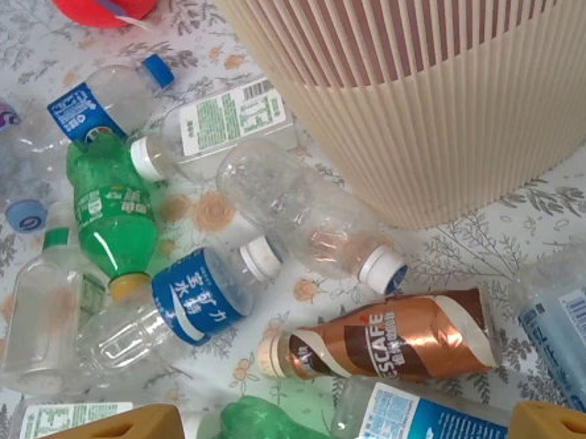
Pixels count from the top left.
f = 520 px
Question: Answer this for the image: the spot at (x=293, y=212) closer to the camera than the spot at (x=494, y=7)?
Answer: No

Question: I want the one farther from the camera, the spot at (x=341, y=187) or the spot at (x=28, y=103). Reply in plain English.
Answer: I'd go with the spot at (x=28, y=103).

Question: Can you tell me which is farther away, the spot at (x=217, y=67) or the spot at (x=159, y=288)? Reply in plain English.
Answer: the spot at (x=217, y=67)

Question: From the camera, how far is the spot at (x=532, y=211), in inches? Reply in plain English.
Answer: The spot at (x=532, y=211) sits about 14.6in away.

